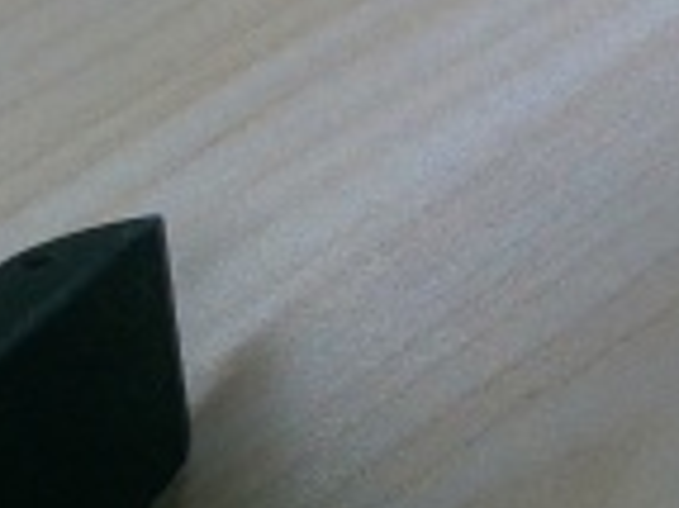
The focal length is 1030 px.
depth of the point at 519,467	9.6 cm
depth of the point at 553,216	10.5 cm
depth of the point at 405,467	9.8 cm
depth of the point at 216,106	11.9 cm
depth of the point at 140,163	11.8 cm
depth of the point at 443,254	10.6 cm
viewer distance to the point at 415,78	11.5 cm
